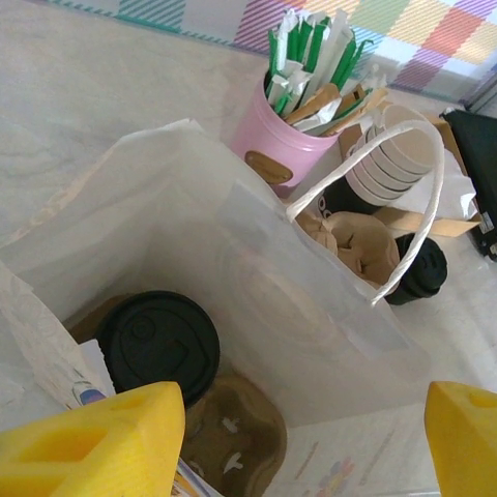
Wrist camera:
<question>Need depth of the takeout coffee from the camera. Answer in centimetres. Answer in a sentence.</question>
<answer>In this image, the depth of the takeout coffee is roughly 27.5 centimetres.</answer>
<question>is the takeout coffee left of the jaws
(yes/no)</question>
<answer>Yes.</answer>
